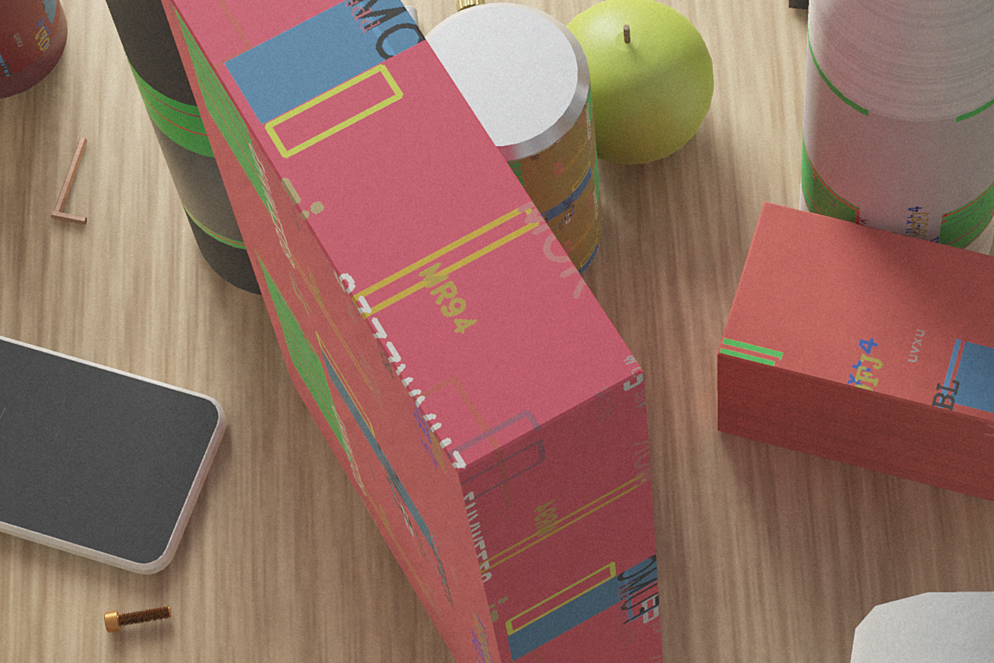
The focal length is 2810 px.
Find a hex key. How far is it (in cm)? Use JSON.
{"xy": [67, 185], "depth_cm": 113.6}
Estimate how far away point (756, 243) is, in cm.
102.6
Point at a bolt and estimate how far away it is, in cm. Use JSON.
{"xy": [134, 617], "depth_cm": 105.1}
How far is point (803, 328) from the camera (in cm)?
101.0
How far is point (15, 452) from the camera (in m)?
1.081
